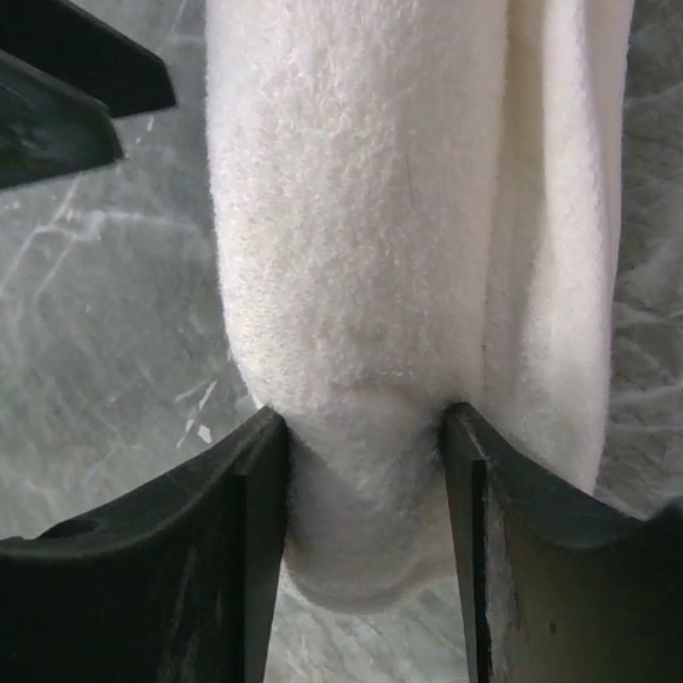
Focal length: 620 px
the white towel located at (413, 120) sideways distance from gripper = Right by 0.3 inches.
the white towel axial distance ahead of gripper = 0.9 inches.
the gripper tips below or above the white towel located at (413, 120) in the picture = Below.
